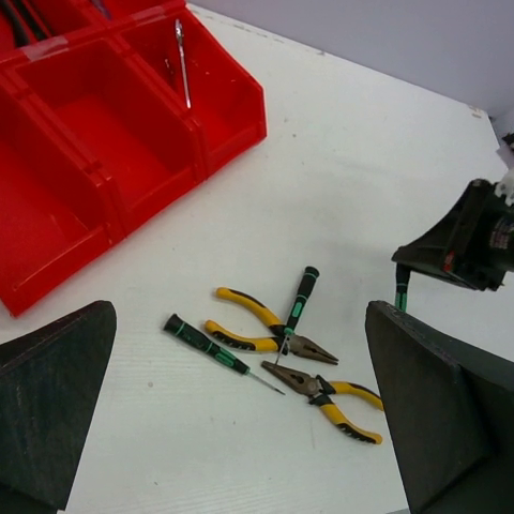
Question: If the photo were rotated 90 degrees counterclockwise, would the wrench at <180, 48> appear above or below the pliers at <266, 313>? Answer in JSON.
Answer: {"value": "below"}

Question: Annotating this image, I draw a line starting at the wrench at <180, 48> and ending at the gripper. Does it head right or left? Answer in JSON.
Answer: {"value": "right"}

